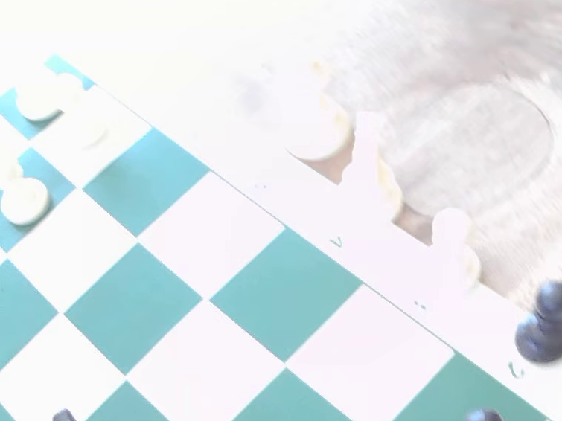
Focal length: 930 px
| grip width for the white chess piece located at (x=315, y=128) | 2 centimetres |
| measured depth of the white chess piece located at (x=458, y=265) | 28 centimetres |
